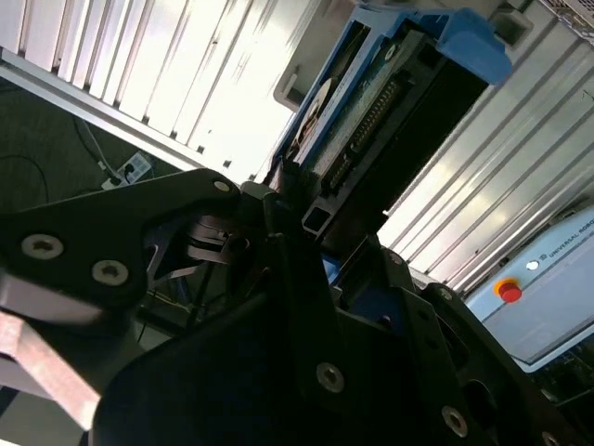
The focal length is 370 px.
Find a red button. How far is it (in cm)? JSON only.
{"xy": [508, 291], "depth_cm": 53.3}
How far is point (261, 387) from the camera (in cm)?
6.7
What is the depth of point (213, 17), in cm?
41.8
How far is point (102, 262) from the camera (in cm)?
7.1
